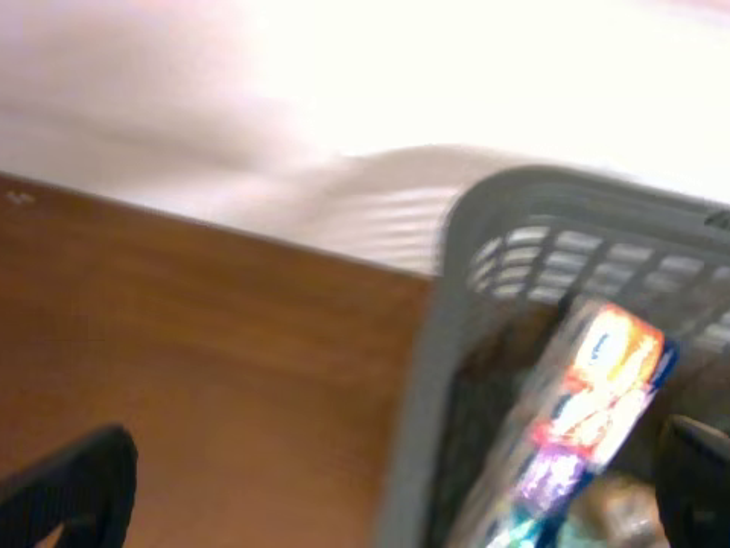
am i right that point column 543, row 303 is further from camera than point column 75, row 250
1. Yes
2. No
2.
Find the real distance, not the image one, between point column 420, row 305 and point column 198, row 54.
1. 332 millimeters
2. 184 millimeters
1.
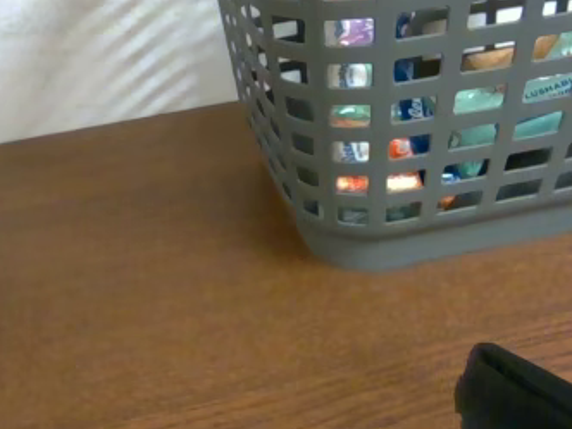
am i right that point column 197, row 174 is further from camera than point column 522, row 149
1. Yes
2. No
1.
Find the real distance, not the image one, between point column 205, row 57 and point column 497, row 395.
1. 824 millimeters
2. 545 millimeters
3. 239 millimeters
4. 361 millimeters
2.
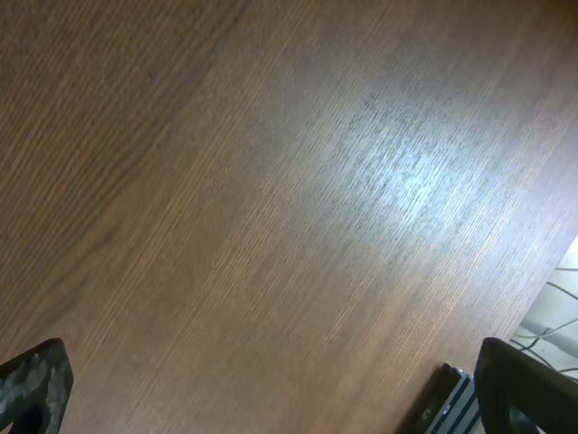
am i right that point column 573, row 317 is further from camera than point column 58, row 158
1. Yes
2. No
1.
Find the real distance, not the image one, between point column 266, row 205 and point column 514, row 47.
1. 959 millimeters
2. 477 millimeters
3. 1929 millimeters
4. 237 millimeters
4.
